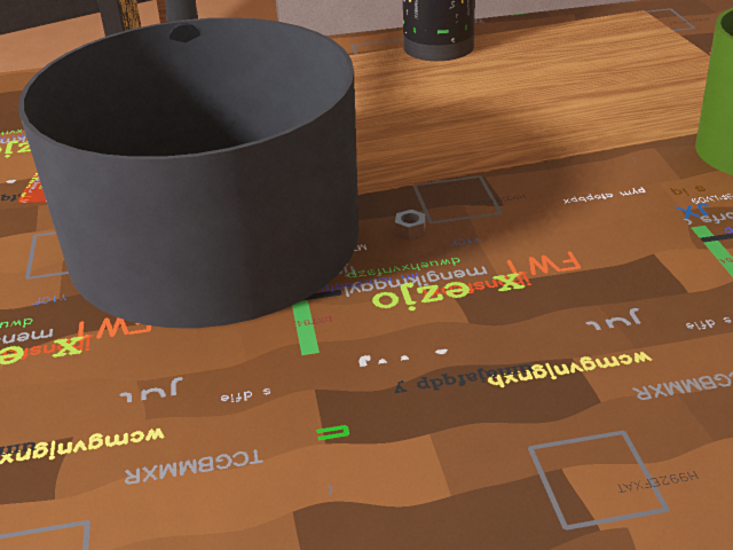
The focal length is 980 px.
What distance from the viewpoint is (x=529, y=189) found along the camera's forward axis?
691 millimetres

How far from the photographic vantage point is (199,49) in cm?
68.1

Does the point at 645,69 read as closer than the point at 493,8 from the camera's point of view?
Yes

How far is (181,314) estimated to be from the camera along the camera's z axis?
0.57 meters

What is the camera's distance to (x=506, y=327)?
22.33 inches

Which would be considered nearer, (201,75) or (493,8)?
(201,75)

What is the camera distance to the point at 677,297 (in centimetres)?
58.3

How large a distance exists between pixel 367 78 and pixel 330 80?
0.21 m

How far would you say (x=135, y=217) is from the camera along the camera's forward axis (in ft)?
1.75

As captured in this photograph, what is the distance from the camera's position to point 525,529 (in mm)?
447

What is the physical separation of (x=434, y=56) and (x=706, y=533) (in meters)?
0.54

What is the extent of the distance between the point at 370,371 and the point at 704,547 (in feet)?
0.64

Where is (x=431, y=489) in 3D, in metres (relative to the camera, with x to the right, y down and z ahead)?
(0.031, 0.103, 0.469)

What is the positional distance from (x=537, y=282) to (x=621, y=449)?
0.472ft

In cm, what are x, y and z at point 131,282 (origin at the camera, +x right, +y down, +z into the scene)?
(-13.6, 0.4, 56.5)

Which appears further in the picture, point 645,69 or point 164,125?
point 645,69

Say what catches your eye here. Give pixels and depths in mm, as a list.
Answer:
- nut (410, 225): 641 mm
- pot (202, 206): 529 mm

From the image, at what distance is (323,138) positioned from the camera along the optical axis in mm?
552
